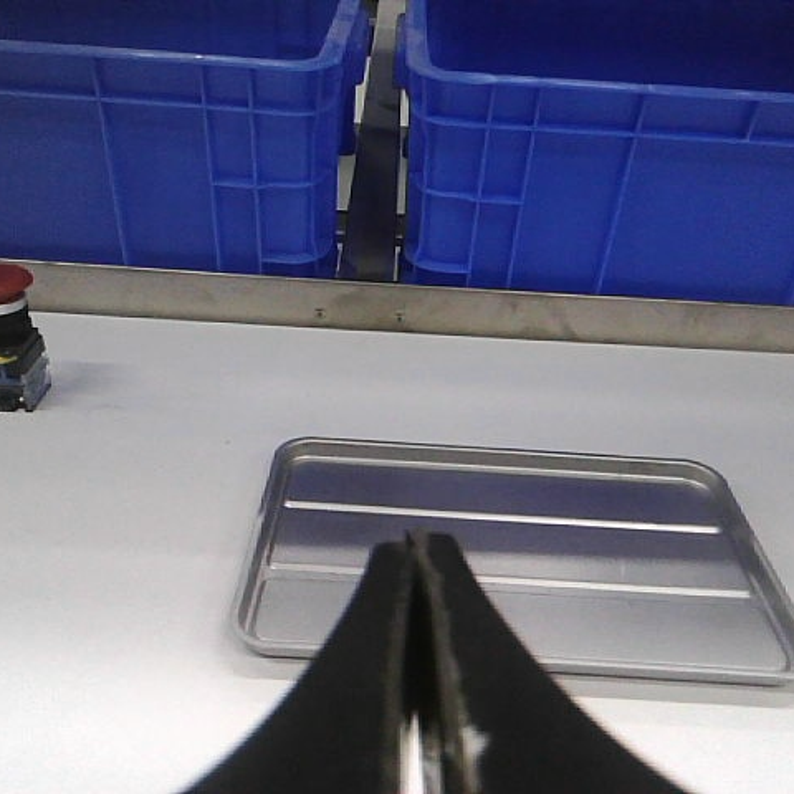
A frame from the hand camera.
Where would you grab the tray at pixel (x=624, y=566), its right or left side, to pull it out toward the nearest side edge of the image?
right

Which way must the camera pan, right or left, for the tray at pixel (x=624, y=566) to arrive at the middle of the frame?
right

